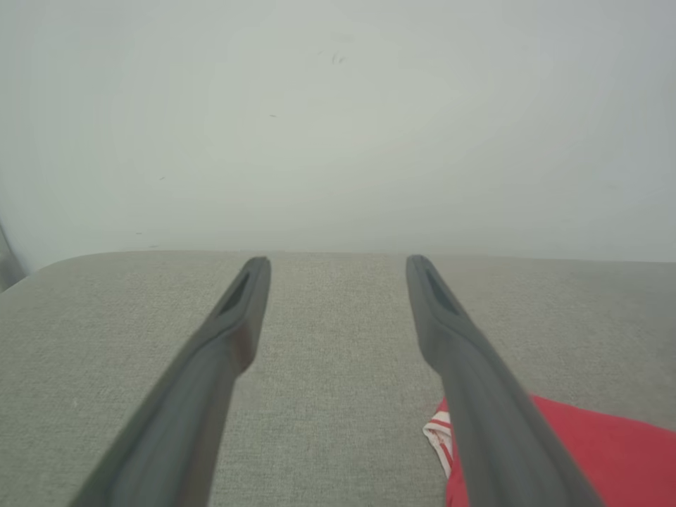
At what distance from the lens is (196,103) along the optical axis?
1.892ft

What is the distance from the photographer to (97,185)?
65.2cm

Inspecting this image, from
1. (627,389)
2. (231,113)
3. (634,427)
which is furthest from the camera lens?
(231,113)

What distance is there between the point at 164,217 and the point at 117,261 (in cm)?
22.9

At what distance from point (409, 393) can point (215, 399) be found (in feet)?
0.76

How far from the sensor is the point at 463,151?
2.004 feet

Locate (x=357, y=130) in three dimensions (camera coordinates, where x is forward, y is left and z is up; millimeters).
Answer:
(594, -33, 215)

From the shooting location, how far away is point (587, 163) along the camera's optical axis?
62.4 cm

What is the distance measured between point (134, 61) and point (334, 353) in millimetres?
569

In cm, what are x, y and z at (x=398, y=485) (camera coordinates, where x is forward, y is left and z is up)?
(21.3, -3.7, -14.3)

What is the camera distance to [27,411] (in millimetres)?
249

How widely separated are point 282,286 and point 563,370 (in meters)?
0.29

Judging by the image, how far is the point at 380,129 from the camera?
59.2cm

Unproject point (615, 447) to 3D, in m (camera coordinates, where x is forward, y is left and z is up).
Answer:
(0.200, -0.169, -0.119)

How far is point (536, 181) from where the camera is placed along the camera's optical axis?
63.8 cm

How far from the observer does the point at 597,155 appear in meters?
0.62

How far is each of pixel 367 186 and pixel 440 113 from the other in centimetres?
18.0

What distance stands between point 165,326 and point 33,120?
0.55m

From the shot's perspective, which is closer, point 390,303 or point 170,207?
point 390,303

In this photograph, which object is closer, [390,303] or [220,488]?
[220,488]

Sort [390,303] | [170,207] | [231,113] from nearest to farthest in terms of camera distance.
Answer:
[390,303]
[231,113]
[170,207]

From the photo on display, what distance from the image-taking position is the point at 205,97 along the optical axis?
0.57 metres

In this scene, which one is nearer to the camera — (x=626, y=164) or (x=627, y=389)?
(x=627, y=389)
